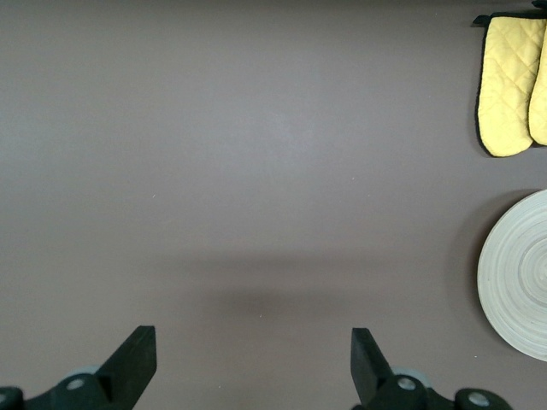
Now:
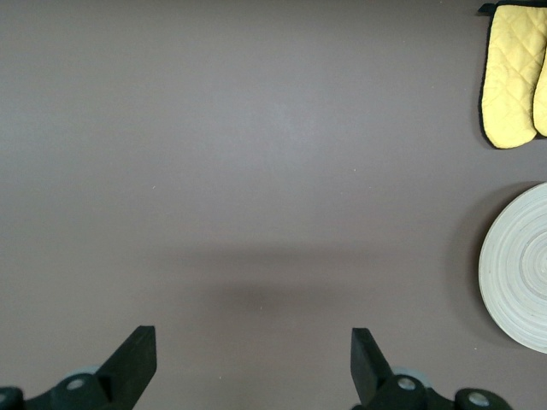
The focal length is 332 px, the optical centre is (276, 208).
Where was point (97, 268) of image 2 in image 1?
[97, 276]
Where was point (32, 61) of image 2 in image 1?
[35, 73]
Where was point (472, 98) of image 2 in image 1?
[468, 107]
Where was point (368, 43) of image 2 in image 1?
[366, 54]
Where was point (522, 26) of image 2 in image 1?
[516, 37]
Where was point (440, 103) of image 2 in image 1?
[437, 112]
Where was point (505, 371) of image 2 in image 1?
[506, 379]
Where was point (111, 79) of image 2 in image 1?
[112, 89]
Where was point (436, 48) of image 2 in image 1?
[432, 58]
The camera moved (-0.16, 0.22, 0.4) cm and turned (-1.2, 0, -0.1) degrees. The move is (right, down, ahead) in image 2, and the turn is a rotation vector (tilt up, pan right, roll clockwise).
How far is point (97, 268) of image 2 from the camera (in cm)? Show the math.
Same point in image 1: (97, 276)
Lens distortion: small
With the camera's turn undone = (97, 276) rotated by (1.2, 0, 0.1) degrees = (98, 268)
Parallax in x = 98 - 97 = 1 px, too small to triangulate
Depth ≈ 57.3 cm
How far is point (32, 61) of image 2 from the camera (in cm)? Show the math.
Same point in image 1: (35, 73)
Lens distortion: small
With the camera's turn undone = (35, 73) rotated by (1.2, 0, 0.1) degrees = (33, 64)
Parallax in y = 64 - 61 = 3 px, too small to triangulate
Depth ≈ 54.2 cm
